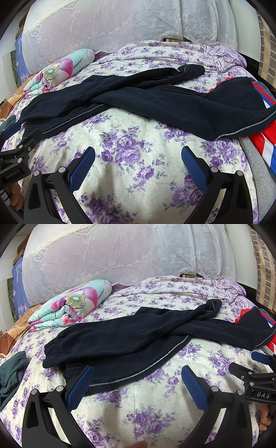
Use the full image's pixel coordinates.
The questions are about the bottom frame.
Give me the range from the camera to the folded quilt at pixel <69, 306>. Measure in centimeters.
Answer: 32.1 cm
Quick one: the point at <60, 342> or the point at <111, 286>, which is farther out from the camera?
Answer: the point at <111, 286>
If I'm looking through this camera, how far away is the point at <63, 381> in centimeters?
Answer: 15.8 cm
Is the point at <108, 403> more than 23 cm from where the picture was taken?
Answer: no
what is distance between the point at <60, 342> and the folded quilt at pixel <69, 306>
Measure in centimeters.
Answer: 19.0 cm
